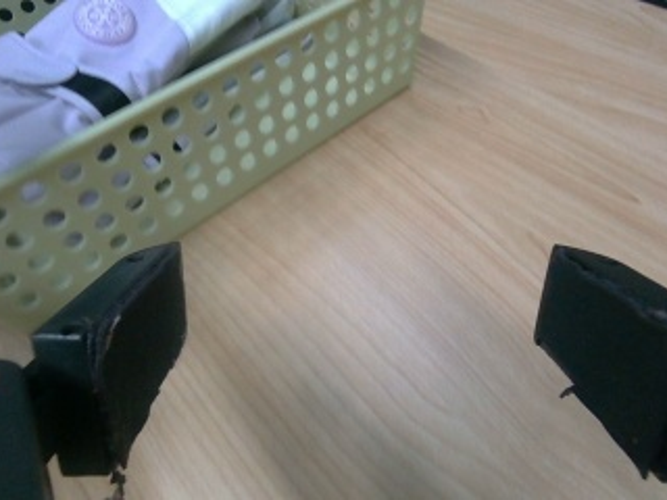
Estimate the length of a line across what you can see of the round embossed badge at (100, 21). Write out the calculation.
Actual size ≈ 3.0 cm
Opposite edges: (76, 21), (134, 21)
Size in pixels = 134 − 76 = 58 px
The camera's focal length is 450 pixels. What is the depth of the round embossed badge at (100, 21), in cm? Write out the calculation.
Depth = focal length × actual size / size in pixels = 450 × 3.0 / 58 = 23.3 cm
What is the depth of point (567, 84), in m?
0.291
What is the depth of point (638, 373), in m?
0.068
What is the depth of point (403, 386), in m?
0.185
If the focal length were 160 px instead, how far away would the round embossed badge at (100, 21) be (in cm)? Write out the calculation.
Depth = focal length × actual size / size in pixels = 160 × 3.0 / 58 = 8.3 cm
